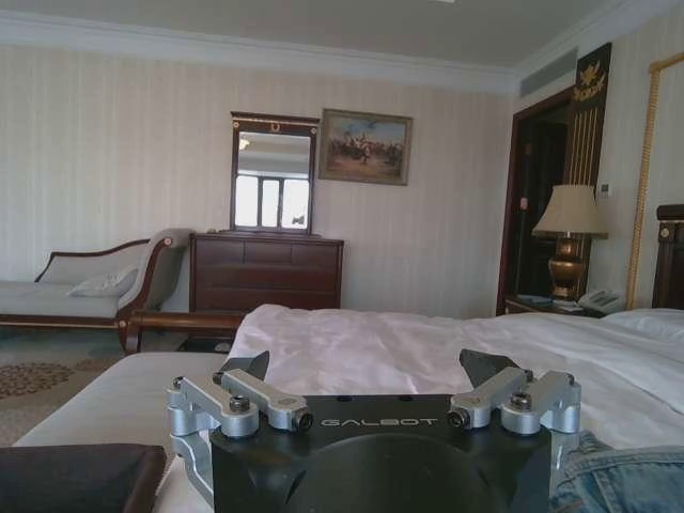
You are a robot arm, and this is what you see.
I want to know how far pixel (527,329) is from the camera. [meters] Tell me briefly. 1.60 m or so.
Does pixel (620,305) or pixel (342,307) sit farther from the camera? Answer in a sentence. Pixel (342,307) is further.
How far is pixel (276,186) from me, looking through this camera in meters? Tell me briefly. Roughly 3.54 m.
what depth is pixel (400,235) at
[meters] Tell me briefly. Estimated at 3.75 m.
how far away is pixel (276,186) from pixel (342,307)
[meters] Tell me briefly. Around 1.19 m.
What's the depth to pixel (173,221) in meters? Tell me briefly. 3.47 m, roughly.
